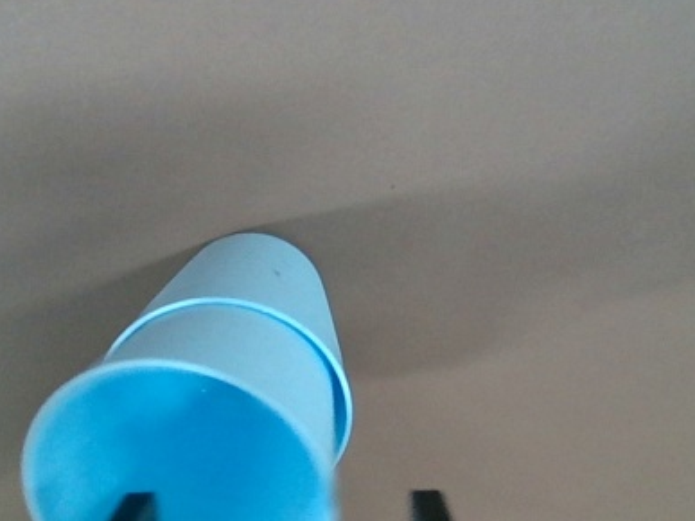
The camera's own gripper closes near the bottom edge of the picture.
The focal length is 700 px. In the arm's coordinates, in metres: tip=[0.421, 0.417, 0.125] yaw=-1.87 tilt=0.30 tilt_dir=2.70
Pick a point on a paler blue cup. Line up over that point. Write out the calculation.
Paler blue cup: pixel (216, 405)
Spot straight below the gripper: (285, 518)
Error right in the picture ≈ -0.022 m
Error up in the picture ≈ 0.007 m
Picture right, in the arm's axes = (cos(yaw), sin(yaw)) = (cos(-1.87), sin(-1.87)) = (-0.295, -0.956)
Picture up, in the arm's axes = (-sin(yaw), cos(yaw)) = (0.956, -0.295)
Move = error right · picture right + error up · picture up = -0.022 · (-0.295, -0.956) + 0.007 · (0.956, -0.295) = (0.013, 0.019) m
Goal = tip + move = (0.421, 0.417) + (0.013, 0.019) = (0.434, 0.436) m
Length of the move = √(0.013² + 0.019²) = 0.023 m
Already lined up (within 0.02 m)? 0.023 ≥ 0.02, so no
